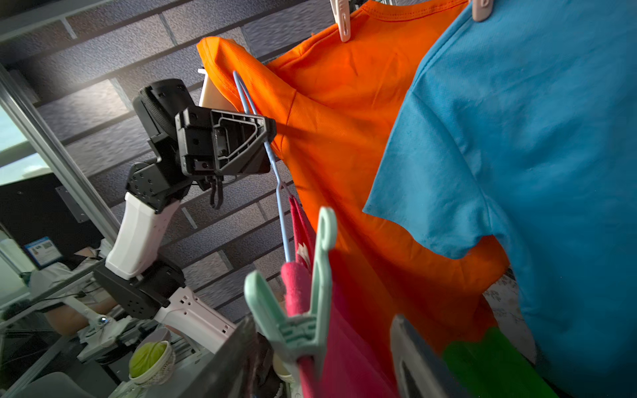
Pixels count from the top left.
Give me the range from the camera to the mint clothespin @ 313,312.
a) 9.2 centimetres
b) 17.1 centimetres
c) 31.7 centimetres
a

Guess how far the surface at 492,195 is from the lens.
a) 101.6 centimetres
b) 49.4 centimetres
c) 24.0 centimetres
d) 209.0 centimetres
c

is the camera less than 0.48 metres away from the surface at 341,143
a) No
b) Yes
b

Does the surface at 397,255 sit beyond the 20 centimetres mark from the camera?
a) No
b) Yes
b

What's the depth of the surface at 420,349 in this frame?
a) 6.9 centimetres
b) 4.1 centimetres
a

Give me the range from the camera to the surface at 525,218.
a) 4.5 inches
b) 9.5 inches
b

